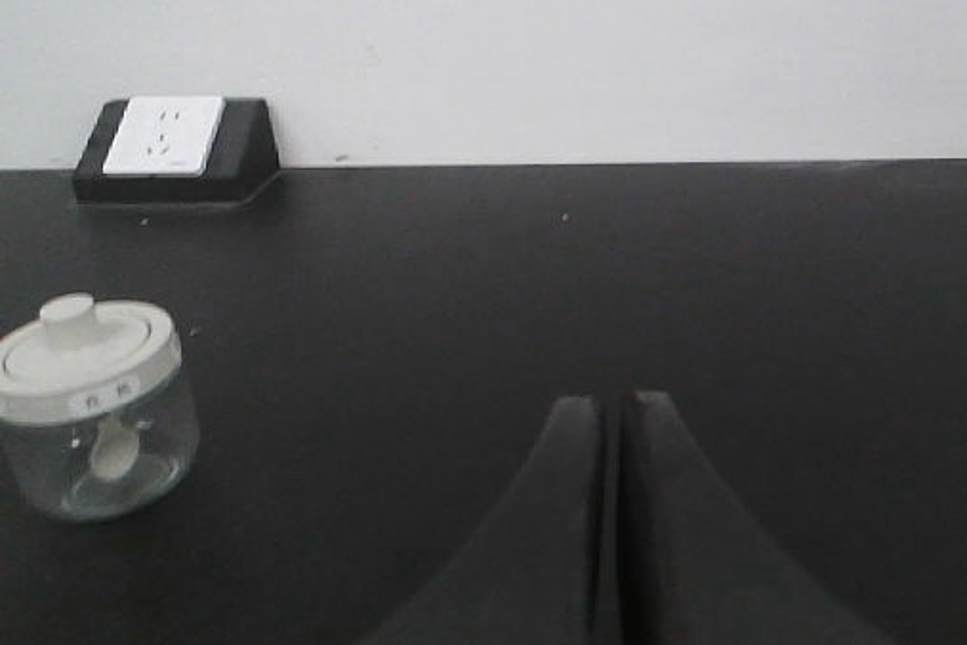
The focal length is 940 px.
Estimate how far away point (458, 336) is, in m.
0.593
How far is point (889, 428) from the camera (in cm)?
49.5
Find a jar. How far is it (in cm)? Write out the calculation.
Position in the image: (100, 432)
Edge pixels: (99, 304), (99, 518)
Apparent size = 518 − 304 = 214 px
Physical size ≈ 10.0 cm
Depth = focal length × physical size ÷ apparent size = 940 × 10.0 ÷ 214 = 43.9 cm
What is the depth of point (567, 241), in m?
0.721
